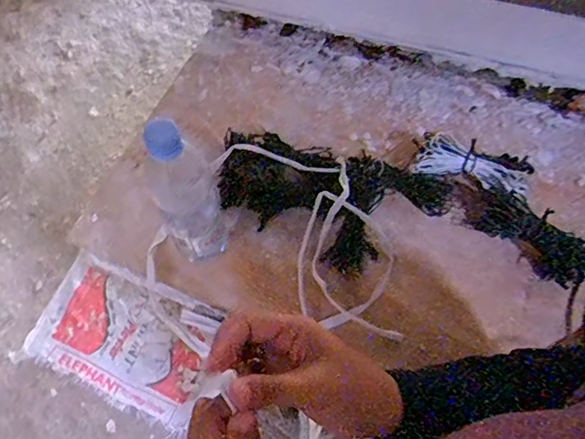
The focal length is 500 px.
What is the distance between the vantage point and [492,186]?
64.4cm

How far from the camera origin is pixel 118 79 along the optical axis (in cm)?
181.0

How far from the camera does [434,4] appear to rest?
724 millimetres

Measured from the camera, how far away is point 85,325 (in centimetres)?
137.8

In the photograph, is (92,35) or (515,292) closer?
(515,292)

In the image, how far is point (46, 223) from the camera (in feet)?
5.188

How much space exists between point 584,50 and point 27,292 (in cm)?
150.2

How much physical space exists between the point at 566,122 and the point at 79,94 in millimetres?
1586

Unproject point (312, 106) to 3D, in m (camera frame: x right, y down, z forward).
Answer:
(0.028, -0.168, 0.753)

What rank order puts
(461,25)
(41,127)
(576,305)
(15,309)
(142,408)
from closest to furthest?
1. (576,305)
2. (461,25)
3. (142,408)
4. (15,309)
5. (41,127)

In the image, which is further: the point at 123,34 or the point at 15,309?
the point at 123,34

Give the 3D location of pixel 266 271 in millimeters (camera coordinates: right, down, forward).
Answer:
(-34, 65, 637)

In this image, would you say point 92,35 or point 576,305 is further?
point 92,35

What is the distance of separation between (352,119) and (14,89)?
59.98 inches

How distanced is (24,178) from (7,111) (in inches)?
11.11

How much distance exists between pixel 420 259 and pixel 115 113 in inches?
56.43

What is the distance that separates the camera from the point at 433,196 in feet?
2.162

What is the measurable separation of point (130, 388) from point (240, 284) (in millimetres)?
844

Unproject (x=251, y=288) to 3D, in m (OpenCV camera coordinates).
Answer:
(-0.052, 0.086, 0.628)

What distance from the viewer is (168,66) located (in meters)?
1.804

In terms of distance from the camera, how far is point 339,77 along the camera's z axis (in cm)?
76.8

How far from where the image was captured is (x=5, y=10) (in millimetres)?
1965

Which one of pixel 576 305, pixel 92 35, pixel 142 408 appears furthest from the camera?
pixel 92 35
